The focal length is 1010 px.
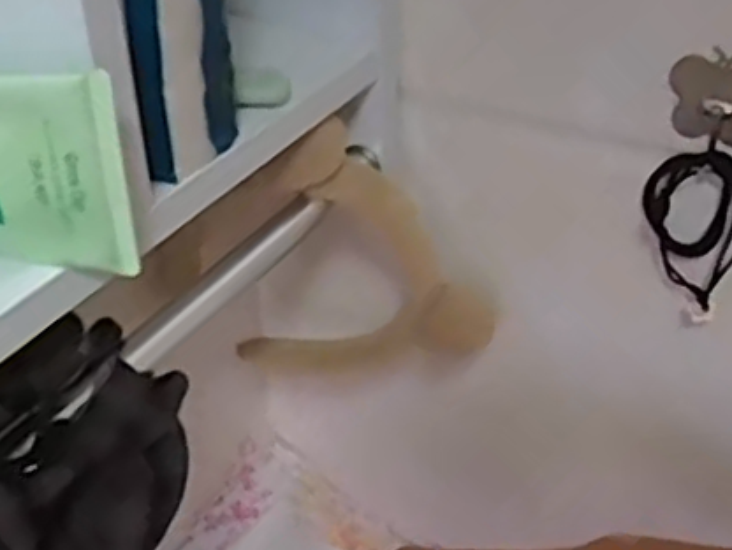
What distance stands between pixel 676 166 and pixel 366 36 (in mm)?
157

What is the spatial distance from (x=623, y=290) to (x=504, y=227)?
6.8 cm

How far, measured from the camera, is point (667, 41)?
0.469m

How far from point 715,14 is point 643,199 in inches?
3.53

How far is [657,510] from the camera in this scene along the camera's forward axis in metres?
0.545

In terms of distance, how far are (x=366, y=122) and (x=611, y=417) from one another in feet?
0.662

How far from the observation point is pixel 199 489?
67.2cm

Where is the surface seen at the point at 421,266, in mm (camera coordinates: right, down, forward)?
(28, -4, 514)

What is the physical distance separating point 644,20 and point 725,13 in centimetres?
5.1

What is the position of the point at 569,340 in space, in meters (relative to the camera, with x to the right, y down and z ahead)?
(0.106, 0.034, 0.524)

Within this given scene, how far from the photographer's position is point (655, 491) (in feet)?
1.773

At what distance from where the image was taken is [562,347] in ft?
1.731

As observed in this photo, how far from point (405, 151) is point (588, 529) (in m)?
0.235

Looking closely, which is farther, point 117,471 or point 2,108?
point 117,471

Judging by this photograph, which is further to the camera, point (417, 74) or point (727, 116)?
point (417, 74)

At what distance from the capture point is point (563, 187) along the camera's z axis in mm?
493

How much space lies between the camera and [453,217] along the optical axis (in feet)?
1.712

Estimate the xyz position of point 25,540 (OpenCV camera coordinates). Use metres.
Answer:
(-0.104, 0.081, 0.306)

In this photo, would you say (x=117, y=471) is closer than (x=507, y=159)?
Yes

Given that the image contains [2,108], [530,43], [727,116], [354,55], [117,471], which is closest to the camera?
[2,108]

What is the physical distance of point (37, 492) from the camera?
1.028 ft

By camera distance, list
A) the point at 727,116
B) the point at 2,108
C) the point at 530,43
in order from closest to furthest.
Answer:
the point at 2,108 → the point at 727,116 → the point at 530,43

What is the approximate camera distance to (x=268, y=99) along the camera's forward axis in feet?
1.424
